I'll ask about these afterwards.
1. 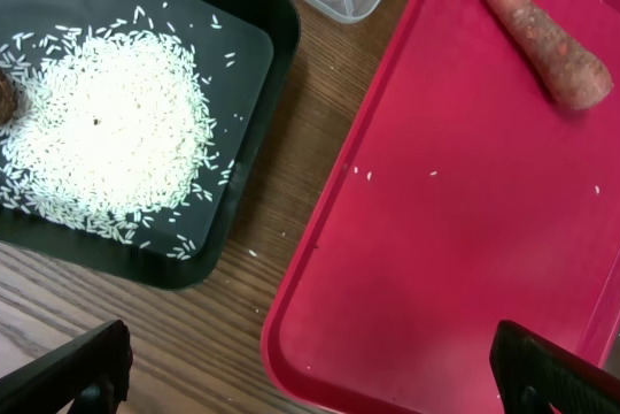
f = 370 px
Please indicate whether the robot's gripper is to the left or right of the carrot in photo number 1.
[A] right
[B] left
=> B
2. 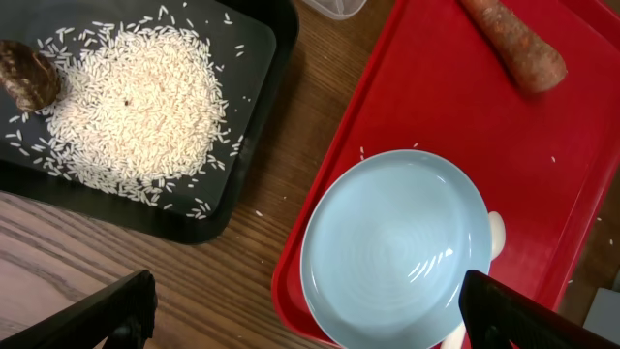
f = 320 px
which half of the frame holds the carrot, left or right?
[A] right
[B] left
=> A
